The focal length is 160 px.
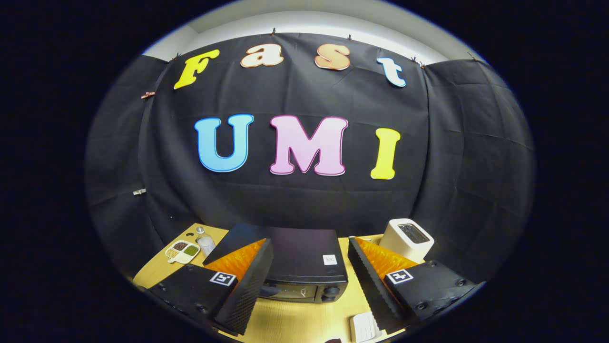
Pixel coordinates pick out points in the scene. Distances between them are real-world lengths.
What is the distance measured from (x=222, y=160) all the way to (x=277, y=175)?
293 mm

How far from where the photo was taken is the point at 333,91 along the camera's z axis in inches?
25.39

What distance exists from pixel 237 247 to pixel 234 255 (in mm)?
282

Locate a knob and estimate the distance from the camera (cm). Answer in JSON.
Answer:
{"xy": [331, 290], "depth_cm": 24.1}

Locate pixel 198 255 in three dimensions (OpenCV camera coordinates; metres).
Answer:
(-0.459, 0.369, 0.442)

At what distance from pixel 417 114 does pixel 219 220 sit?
1362mm

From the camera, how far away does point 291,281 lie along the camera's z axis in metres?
0.238

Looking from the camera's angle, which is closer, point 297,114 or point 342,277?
point 342,277

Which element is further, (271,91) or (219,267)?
(271,91)

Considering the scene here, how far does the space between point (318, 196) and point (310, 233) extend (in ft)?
1.161

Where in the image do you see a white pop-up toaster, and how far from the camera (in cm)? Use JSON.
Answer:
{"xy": [407, 239], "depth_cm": 40.6}

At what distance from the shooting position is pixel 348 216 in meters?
0.794

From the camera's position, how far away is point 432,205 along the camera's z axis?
74.1cm

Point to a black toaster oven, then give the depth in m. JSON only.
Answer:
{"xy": [304, 262], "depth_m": 0.295}

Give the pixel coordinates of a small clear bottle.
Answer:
[205, 242]

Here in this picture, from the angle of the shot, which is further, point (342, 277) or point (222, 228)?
point (222, 228)

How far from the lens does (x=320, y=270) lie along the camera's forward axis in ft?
0.886

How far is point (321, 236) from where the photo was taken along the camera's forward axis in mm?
401

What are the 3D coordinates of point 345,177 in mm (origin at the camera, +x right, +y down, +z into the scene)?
(175, 0, 747)

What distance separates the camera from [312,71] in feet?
1.998

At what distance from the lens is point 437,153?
2.282ft
